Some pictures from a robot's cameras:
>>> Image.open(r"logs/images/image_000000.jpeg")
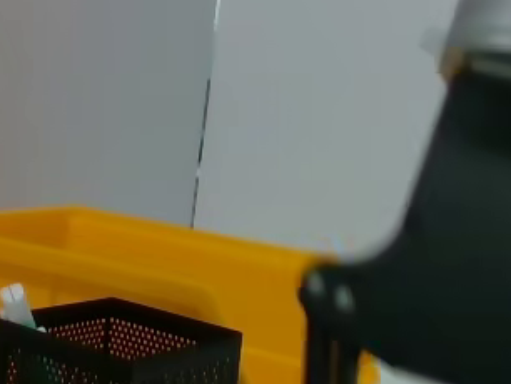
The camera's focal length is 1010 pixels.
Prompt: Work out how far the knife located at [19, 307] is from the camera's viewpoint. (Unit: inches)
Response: About 14.9 in.

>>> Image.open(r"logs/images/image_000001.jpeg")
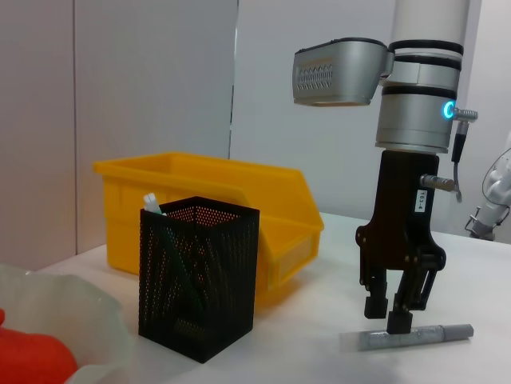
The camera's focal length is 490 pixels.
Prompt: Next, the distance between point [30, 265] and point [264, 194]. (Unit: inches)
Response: About 10.4 in.

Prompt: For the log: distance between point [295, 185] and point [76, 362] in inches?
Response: About 11.9 in.

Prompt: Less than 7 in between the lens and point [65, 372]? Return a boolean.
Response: False

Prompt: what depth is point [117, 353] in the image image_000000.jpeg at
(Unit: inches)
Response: About 17.2 in.

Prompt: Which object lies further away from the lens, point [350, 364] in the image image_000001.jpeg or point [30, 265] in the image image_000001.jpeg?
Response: Point [30, 265] in the image image_000001.jpeg.

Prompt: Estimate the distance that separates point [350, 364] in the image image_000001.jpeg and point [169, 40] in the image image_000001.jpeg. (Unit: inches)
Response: About 19.7 in.

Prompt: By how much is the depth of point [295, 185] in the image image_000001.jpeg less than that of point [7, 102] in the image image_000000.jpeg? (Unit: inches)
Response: 3.9 in.

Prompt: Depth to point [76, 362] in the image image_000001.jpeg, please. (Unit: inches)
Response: About 12.8 in.

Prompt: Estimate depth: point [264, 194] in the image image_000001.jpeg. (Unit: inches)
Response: About 22.3 in.

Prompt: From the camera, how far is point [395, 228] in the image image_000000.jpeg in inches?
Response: About 33.8 in.

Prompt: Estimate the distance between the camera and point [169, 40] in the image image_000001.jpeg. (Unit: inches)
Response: About 27.1 in.

